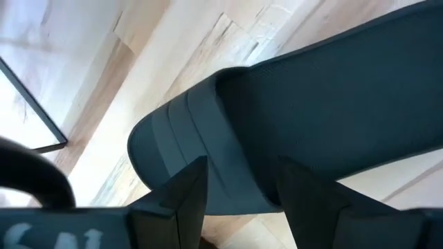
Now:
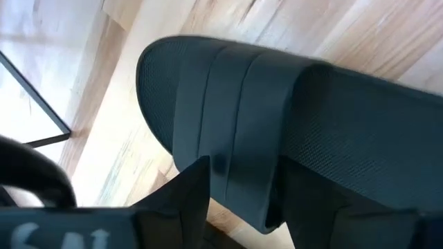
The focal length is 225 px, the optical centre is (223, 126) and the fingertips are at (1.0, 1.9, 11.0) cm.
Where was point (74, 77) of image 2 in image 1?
[77, 89]
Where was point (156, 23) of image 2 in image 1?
[166, 52]
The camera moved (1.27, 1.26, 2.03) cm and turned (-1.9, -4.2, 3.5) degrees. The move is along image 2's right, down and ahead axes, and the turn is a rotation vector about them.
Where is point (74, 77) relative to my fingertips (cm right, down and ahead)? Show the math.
Match in image 1: (77, 89)
Lens distortion: small
Without the rotation = (77, 89) rotated by (1.9, 4.2, -3.5) degrees = (97, 91)
Shift in x = 97 - 74 = 23 px
Pixels from centre = 97 - 223 = -126 px
Depth = (focal length × move right - pixels from centre × move ahead) / shift = (225 × 1.27 - (-126) × 2.03) / 23 = (285.75 - (-255.78)) / 23 = 541.53 / 23 = 23.5 cm
Right of the camera ≈ -15.7 cm
Down from the camera ≈ -5.3 cm
Offset = (right, down, depth) - fingertips = (-15.7, -5.3, 23.5) - (1.0, 1.9, 11.0) = (-16.7, -7.2, 12.5) cm
Would the fingertips close on that exact spot? no
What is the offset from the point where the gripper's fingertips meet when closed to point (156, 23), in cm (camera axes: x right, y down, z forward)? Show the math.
Match in image 1: (166, 52)
Lens distortion: small
Without the rotation = (166, 52) rotated by (1.9, 4.2, -3.5) degrees = (178, 48)
Shift in y = 48 - 23 = 25 px
Pixels from centre = 48 - 126 = -78 px
Depth = (focal length × move down - pixels from centre × move ahead) / shift = (225 × 1.26 - (-78) × 2.03) / 25 = (283.5 - (-158.34)) / 25 = 441.84 / 25 = 17.7 cm
Right of the camera = (x - centre x) × depth / focal length = (156 - 223) × 17.7 / 225 = -5.3 cm
Down from the camera = (y - centre y) × depth / focal length = (23 - 126) × 17.7 / 225 = -8.1 cm
Offset = (right, down, depth) - fingertips = (-5.3, -8.1, 17.7) - (1.0, 1.9, 11.0) = (-6.3, -10.0, 6.7) cm
Would the fingertips close on that exact spot? no
